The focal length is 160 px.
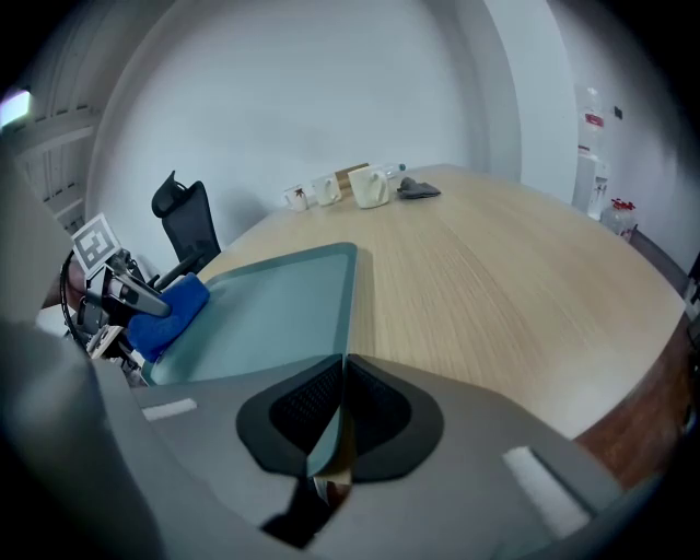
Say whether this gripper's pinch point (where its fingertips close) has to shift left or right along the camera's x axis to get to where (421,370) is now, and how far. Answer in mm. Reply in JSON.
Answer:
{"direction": "right", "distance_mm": 53}

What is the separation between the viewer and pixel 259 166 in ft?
2.51

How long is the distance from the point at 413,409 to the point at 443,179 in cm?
57.3

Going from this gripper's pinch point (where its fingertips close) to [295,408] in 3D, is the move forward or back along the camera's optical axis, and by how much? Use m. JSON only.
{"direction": "back", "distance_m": 0.044}

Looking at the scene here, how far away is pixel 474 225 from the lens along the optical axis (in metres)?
0.20

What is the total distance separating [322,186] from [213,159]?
0.92 m

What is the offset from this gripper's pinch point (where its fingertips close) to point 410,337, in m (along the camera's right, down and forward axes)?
(0.052, -0.009, 0.007)

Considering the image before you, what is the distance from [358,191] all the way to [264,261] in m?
0.26

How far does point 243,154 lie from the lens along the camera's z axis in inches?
28.40

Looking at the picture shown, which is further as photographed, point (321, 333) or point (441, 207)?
point (441, 207)

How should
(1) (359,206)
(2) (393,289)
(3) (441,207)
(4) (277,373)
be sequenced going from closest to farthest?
(4) (277,373) < (2) (393,289) < (3) (441,207) < (1) (359,206)

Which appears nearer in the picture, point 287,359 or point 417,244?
point 287,359

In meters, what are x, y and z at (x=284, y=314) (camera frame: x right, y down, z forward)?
(-0.067, 0.038, 0.161)

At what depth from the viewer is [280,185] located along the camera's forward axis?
82.9cm

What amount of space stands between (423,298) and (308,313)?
0.353 feet

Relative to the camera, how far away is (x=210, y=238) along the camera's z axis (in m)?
0.67

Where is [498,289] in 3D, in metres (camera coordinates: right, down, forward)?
(0.129, 0.011, 0.115)

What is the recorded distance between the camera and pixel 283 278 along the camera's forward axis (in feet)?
0.72

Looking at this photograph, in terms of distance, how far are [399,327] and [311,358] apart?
7.6 cm

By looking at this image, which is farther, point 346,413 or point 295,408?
point 346,413

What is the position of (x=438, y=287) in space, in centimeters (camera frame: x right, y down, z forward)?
(8.1, 0.9, 14.0)

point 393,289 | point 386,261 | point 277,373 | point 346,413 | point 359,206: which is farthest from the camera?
point 359,206

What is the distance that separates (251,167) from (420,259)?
1.07m

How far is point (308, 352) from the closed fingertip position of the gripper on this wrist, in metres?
0.04

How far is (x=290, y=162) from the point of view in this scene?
0.75 metres

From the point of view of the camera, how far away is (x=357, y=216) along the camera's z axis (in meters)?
0.35

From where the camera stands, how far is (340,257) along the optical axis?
226mm
